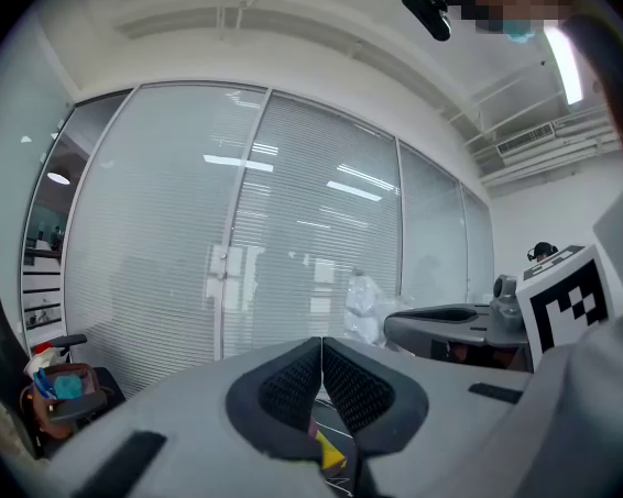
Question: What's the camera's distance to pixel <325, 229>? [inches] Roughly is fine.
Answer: approximately 36 in

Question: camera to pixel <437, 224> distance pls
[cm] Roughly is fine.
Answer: approximately 123 cm

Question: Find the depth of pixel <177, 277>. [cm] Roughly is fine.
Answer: approximately 66 cm

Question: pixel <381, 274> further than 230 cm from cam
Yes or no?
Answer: no

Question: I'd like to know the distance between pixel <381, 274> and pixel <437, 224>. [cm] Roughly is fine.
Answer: approximately 80 cm

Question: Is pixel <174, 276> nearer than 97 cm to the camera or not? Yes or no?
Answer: yes

